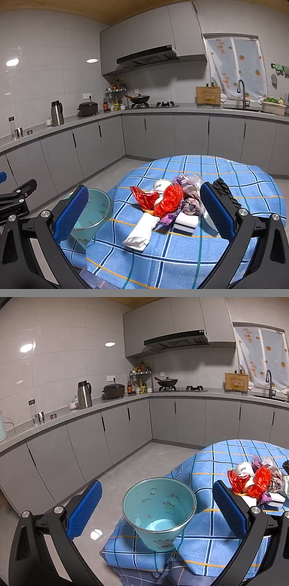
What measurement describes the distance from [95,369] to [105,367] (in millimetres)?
198

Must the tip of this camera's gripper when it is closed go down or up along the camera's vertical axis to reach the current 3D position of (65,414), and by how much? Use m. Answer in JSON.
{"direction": "up", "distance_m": 0.284}

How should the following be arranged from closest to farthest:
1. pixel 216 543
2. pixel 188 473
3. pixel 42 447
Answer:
pixel 216 543 < pixel 188 473 < pixel 42 447

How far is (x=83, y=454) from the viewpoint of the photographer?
1223 millimetres

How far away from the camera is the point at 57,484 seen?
1011mm

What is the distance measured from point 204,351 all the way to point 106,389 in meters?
1.571

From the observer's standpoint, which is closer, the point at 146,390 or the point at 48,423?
the point at 48,423

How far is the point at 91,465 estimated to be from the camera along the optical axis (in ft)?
4.331

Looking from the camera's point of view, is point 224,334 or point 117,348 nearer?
point 224,334

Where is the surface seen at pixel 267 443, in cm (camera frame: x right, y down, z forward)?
(67.0, 0.8, 52.6)

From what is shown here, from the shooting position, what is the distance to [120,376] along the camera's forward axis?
6.991 ft

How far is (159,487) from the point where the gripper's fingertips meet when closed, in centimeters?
37.8

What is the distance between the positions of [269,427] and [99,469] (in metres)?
1.992

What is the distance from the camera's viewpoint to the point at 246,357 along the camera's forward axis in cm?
132.4

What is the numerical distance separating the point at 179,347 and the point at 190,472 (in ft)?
7.099

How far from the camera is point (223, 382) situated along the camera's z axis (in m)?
1.671

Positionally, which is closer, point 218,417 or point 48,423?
point 48,423

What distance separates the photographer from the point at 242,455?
485 millimetres

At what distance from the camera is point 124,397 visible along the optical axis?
168.7cm

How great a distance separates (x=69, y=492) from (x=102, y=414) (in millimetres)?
841

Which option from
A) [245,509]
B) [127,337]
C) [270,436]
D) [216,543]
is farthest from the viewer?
[127,337]

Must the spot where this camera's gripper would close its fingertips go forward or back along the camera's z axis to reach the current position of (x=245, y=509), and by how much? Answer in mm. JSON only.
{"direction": "back", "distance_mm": 68}

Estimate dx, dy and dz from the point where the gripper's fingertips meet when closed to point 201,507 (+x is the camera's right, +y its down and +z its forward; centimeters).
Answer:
(14.0, 14.3, 18.8)

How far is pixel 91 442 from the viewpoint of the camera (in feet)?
4.232

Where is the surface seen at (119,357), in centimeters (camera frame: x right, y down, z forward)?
(-44.4, -142.8, 200.6)

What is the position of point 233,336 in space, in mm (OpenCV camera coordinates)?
(1059, -1323, 1055)

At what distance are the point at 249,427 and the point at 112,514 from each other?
5.506 ft
